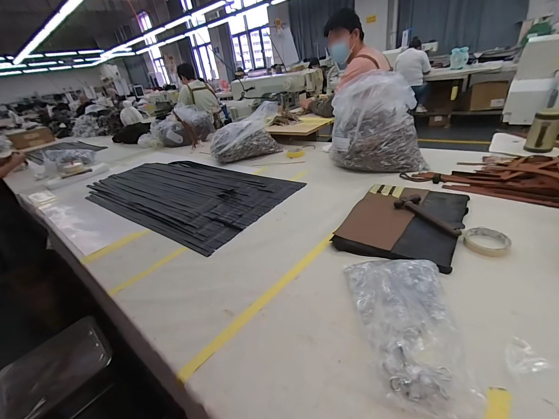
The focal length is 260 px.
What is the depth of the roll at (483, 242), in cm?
59.8
